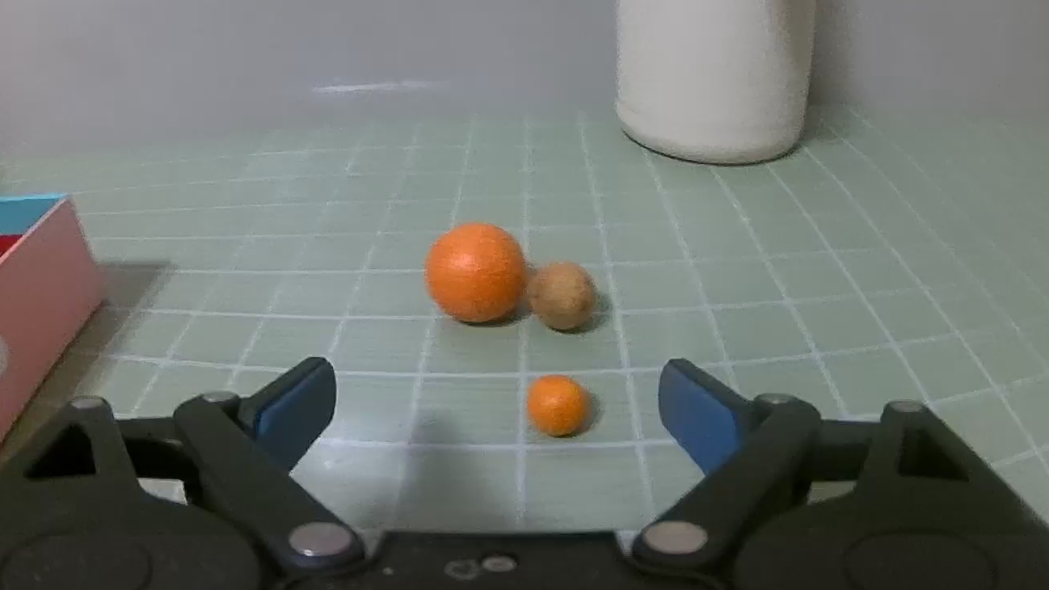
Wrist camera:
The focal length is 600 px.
- range to the tan round fruit seen at (560, 293): 8.7 in
- the small orange seen at (558, 405) - width: 0.9 in
- the box seen at (23, 289) z distance from camera: 7.8 in
